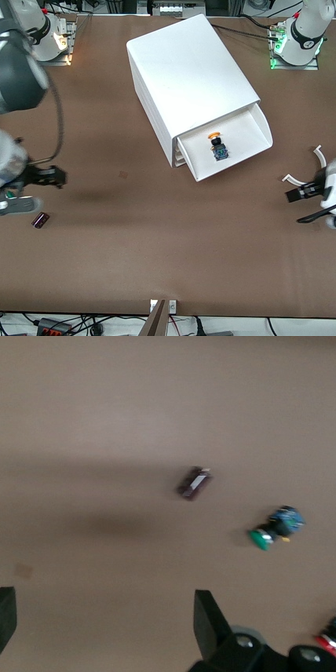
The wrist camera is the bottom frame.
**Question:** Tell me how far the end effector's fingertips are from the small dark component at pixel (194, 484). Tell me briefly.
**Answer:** Close to 328 millimetres.

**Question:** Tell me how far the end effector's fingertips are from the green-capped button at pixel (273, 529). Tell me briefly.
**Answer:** Close to 396 millimetres.

